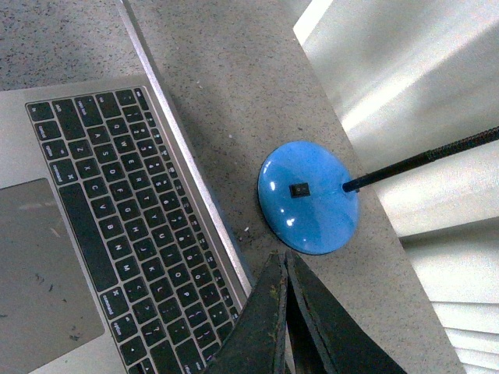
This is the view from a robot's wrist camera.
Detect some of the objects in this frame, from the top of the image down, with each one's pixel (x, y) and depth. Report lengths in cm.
1. blue desk lamp: [307, 196], 34.6 cm
2. silver laptop: [117, 255], 25.9 cm

